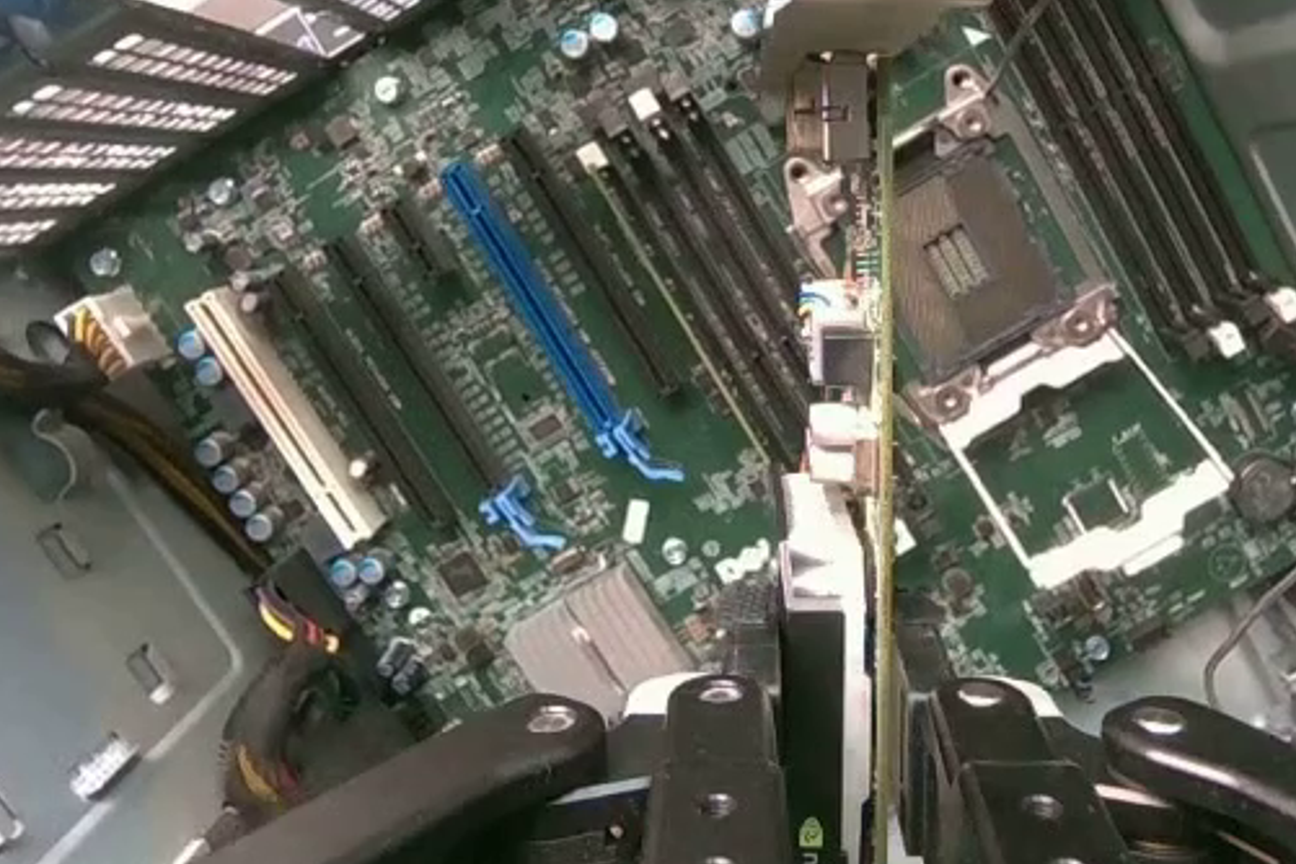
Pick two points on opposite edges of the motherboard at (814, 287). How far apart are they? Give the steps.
True size ≈ 30.7 cm
Opposite edges: (339, 594), (1180, 52)
Size in the image = √((1180 - 339)² + (594 - 52)²) = 1001 px
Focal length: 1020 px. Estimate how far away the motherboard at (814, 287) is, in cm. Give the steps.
Depth = focal length × true size / size in the image = 1020 × 30.7 / 1001 = 31.3 cm
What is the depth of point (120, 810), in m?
0.230
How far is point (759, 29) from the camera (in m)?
0.299
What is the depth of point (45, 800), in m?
0.216
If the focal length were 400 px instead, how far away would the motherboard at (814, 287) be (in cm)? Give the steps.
Depth = focal length × true size / size in the image = 400 × 30.7 / 1001 = 12.3 cm
